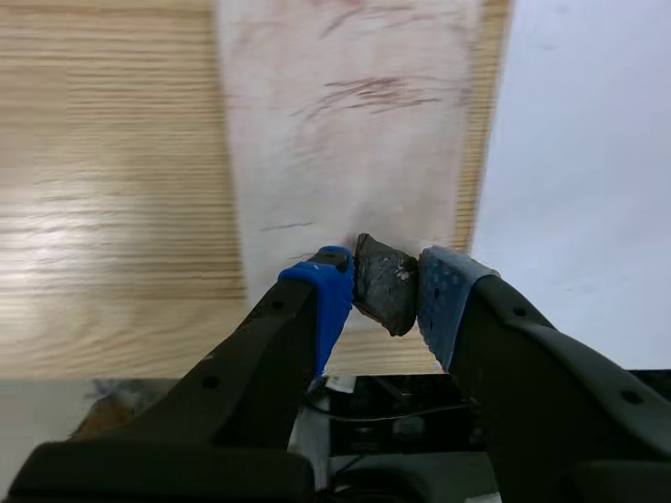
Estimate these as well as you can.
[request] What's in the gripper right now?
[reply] It's holding a small dark grey, rock-like piece between its fingertips.
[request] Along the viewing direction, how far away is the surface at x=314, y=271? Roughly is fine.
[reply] about 12 cm
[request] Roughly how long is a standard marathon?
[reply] About 42.2 km
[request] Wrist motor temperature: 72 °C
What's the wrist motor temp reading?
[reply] 72 °C
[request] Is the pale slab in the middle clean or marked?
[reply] It's marked with dark reddish-brown streaks.
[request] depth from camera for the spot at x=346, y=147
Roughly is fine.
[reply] about 11 cm
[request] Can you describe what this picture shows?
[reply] Two blue-tipped gripper fingers hold a dark grey stone-like piece over a wooden surface, with a pale streaked slab and a plain white sheet-like item lying on it.
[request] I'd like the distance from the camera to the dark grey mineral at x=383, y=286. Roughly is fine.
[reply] about 14 cm
